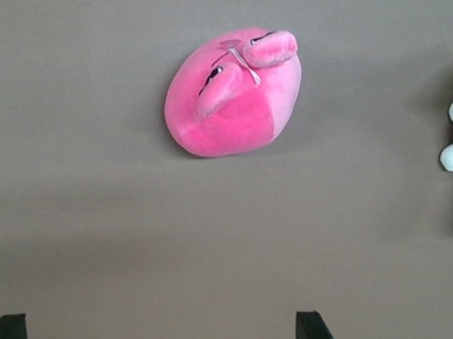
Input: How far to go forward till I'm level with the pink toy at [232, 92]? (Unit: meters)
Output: 0.362 meters.
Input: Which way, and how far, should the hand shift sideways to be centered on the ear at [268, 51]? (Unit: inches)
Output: 3.7 inches right.
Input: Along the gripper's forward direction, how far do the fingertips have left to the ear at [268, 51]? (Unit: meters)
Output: 0.330 meters.
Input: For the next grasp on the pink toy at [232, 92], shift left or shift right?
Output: Right.
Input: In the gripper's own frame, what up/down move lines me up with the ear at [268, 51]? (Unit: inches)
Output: 5.1 inches up.
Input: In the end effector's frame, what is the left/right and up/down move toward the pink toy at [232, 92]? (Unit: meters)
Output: 0.059 meters right; 0.087 meters up.
